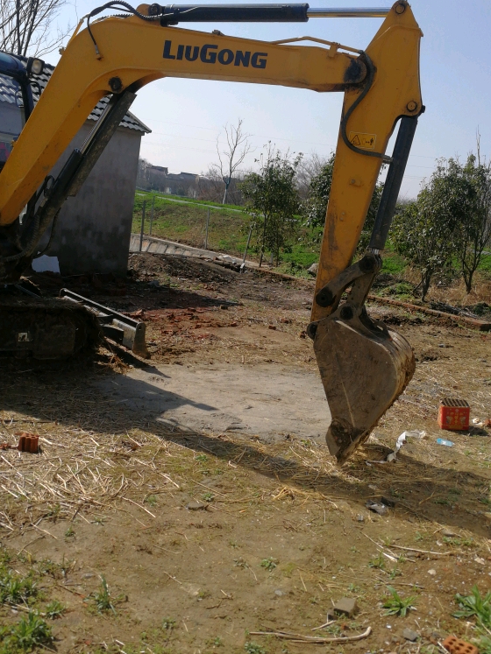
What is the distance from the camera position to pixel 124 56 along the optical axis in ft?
19.4

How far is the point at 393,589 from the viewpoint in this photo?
3771mm

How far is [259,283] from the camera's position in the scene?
18.6 m

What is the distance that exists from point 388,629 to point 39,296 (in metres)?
5.42

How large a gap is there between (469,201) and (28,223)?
13150mm

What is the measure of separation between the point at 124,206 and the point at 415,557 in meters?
14.2

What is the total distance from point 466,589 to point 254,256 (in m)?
22.1

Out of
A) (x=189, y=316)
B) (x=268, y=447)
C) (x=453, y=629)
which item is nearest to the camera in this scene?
(x=453, y=629)

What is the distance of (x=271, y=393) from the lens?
25.3 feet

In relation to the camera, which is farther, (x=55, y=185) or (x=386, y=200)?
(x=55, y=185)

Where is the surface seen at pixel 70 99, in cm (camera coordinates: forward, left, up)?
(611, 153, 199)

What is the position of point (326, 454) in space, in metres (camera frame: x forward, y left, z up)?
(5.81, -0.67, -1.05)

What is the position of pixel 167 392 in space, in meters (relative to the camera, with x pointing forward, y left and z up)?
(7.19, 0.80, -0.67)

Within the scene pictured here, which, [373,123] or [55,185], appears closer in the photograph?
[373,123]

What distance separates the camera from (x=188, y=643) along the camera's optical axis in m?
3.20

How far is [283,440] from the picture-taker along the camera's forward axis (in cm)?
608

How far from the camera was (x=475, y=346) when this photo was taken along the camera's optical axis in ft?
40.8

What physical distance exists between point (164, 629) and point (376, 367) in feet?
7.97

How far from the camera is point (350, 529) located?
4.54 m

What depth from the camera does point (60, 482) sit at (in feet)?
15.5

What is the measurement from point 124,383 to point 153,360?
3.95ft

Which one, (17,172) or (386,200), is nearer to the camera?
(386,200)

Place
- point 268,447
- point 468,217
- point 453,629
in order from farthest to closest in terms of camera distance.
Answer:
point 468,217, point 268,447, point 453,629
